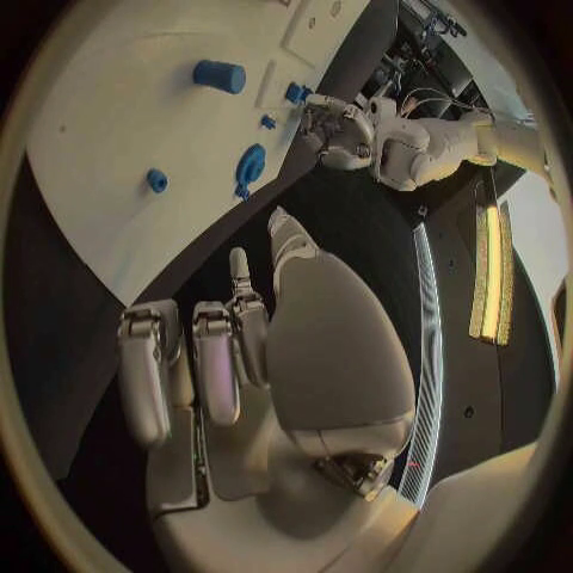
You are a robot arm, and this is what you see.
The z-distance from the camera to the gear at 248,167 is 22.6 cm.
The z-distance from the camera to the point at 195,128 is 10.6 cm.
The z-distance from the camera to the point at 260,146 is 22.0 cm.
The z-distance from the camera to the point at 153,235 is 14.7 cm.
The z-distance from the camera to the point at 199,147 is 12.9 cm.
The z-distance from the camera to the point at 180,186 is 14.3 cm.
